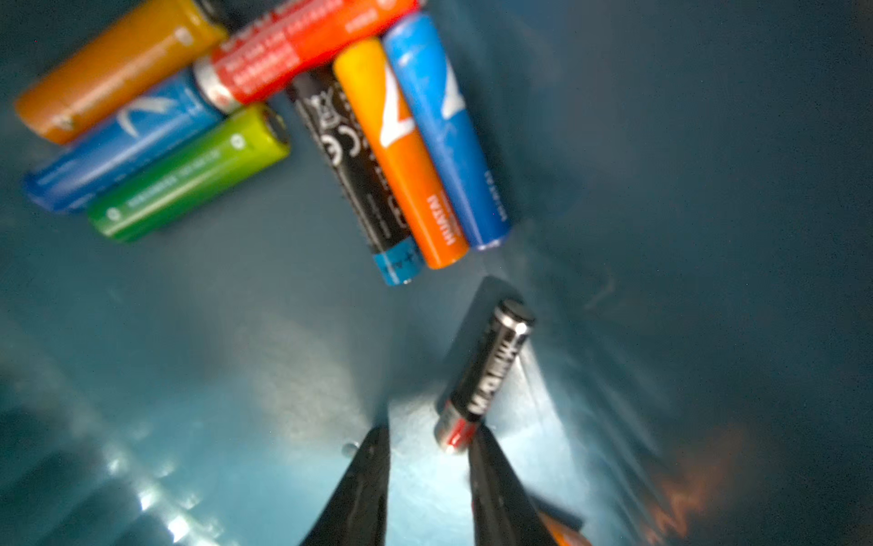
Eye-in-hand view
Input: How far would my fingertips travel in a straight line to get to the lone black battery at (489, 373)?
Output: Distance is 0.032 metres.
